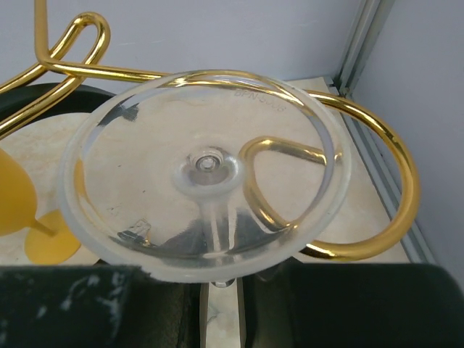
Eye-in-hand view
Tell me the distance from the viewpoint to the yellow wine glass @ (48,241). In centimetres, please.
35.0
